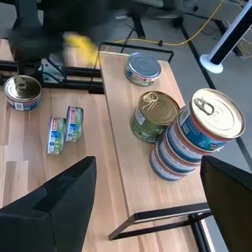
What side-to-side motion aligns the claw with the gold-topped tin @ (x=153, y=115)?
30 mm right.
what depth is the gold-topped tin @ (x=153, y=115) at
418 mm.
